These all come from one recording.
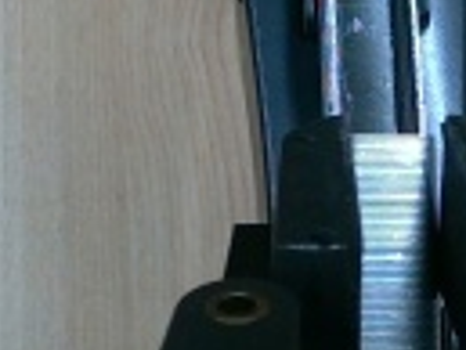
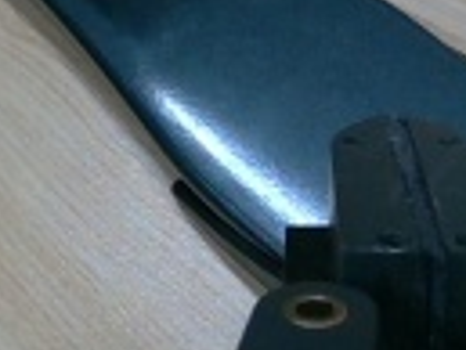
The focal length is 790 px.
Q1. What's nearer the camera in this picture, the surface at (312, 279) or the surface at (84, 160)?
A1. The surface at (312, 279).

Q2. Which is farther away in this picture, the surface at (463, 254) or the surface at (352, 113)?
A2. The surface at (352, 113).

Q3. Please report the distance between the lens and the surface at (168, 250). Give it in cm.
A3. About 13.9 cm.

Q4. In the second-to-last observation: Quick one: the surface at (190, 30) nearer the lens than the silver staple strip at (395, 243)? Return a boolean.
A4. False

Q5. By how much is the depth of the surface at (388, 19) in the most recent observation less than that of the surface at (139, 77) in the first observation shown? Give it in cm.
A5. 5.0 cm.

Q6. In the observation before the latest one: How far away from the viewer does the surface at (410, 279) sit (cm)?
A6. About 9.6 cm.

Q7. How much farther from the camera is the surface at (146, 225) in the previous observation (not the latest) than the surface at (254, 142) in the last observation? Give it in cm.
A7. 4.4 cm.

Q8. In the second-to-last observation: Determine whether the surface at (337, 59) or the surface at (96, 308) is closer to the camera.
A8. The surface at (337, 59).

